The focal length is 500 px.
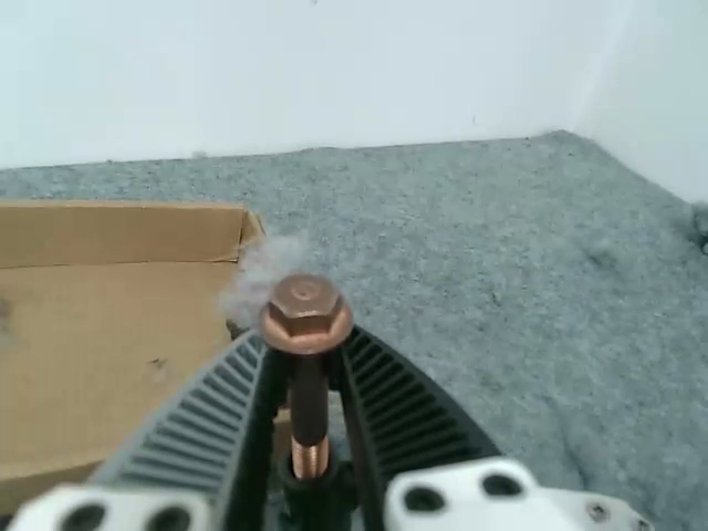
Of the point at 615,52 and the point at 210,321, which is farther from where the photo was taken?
the point at 615,52

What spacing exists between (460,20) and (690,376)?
33.7cm

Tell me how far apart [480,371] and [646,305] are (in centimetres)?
16.3

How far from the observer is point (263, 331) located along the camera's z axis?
0.117 metres

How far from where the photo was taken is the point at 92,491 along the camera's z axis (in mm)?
72

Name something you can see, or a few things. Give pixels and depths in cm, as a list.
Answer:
- copper bolt (306,315): 11.1 cm

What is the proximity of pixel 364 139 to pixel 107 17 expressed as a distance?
0.237 metres

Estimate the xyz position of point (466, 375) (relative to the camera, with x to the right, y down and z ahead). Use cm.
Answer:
(6.3, 5.8, 27.4)

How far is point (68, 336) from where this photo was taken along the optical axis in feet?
0.808

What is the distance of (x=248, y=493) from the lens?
83 mm

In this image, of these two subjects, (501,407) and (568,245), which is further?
(568,245)

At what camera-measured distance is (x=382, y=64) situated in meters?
0.438

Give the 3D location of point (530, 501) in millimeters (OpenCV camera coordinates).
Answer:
(25, 33, 71)

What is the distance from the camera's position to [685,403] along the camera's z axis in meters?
0.292

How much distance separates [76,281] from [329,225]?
16.5cm

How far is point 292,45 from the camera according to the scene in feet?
1.276

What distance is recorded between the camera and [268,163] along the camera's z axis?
415mm

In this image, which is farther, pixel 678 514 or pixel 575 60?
pixel 575 60
